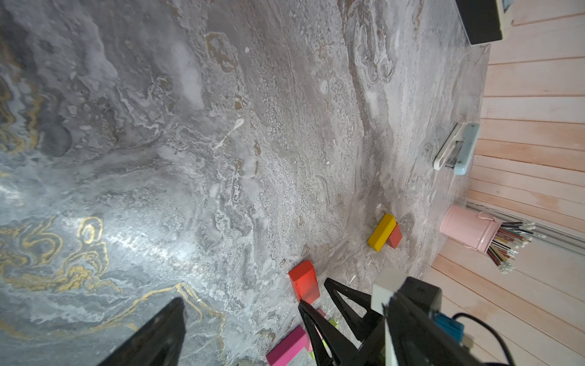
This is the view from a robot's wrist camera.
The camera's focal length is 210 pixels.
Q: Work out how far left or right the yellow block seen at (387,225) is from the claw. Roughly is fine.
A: Right: 17 centimeters
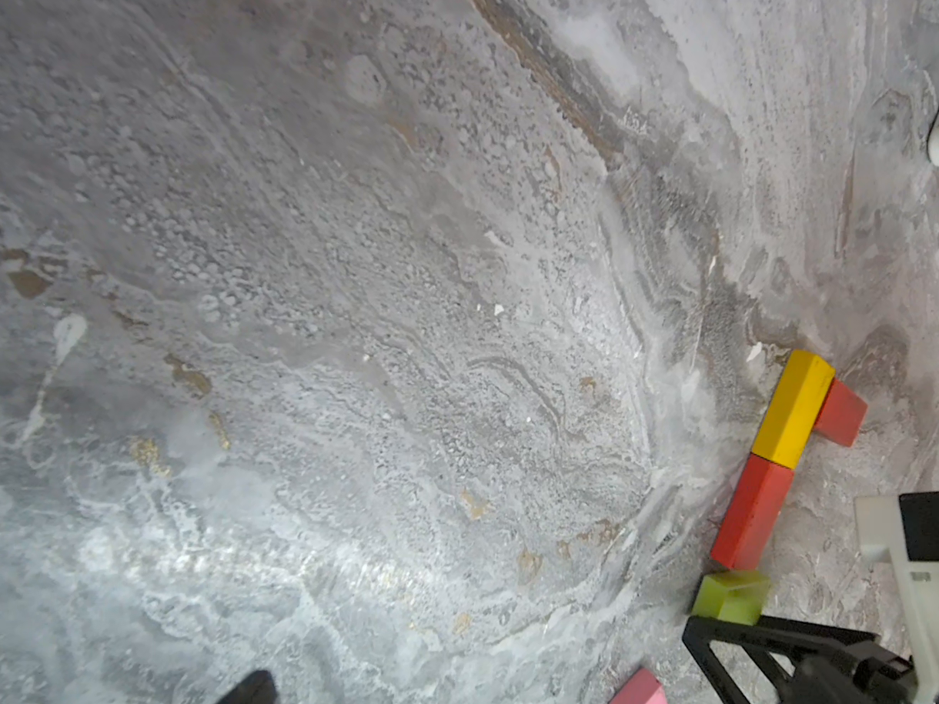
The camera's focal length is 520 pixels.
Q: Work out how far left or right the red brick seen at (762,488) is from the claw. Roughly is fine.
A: Right: 12 centimeters
